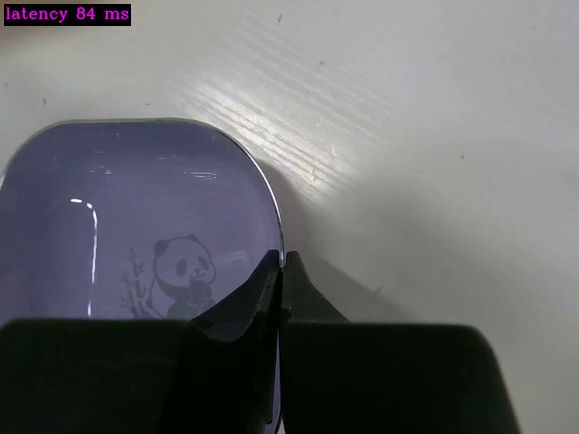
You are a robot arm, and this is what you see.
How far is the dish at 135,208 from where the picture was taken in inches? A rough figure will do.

I'd say 7 inches.

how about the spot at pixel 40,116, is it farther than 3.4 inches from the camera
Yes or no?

Yes

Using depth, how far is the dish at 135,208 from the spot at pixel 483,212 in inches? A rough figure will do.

~6 inches

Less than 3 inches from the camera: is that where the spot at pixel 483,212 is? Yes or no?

No

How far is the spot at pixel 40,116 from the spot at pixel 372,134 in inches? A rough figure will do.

About 7 inches, straight-line.

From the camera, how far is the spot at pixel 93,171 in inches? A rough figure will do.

Looks like 7 inches.

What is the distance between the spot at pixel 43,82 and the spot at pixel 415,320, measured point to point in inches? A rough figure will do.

They're about 9 inches apart.

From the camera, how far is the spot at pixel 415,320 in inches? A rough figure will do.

The spot at pixel 415,320 sits about 6 inches away.

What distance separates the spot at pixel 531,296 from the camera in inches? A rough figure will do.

It's about 6 inches away.

